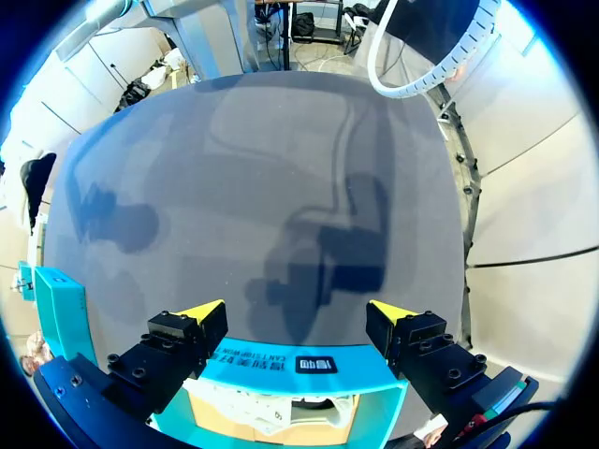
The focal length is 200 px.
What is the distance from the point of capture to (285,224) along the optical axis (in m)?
0.338

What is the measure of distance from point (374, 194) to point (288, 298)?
244 mm

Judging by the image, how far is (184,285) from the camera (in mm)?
316

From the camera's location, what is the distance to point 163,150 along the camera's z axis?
0.372 metres

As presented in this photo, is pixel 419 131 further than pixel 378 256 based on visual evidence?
Yes

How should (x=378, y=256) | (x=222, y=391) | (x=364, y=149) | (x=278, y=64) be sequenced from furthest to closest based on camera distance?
(x=278, y=64), (x=364, y=149), (x=378, y=256), (x=222, y=391)

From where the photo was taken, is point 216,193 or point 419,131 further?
point 419,131

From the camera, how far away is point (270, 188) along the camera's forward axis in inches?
13.77

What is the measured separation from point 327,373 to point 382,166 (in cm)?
37.5

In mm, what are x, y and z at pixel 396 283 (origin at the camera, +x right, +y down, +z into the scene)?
(178, 99, 317)

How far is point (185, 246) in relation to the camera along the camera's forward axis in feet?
1.082

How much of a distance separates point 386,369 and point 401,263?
19.1 cm

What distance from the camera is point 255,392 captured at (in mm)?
159

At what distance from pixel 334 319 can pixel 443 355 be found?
11.00 inches

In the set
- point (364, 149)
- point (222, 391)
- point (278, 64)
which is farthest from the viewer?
point (278, 64)

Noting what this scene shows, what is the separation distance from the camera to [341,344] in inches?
11.73

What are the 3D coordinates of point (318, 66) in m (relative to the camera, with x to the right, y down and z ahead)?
(0.195, -1.512, 1.379)

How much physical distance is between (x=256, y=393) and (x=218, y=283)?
203mm

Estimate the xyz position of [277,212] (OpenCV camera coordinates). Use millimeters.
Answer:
(-35, -28, 341)

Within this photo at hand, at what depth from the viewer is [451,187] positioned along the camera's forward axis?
355 mm

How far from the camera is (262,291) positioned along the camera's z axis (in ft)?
1.038

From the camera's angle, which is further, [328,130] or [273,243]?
[328,130]

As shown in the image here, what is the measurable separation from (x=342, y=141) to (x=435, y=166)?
234mm
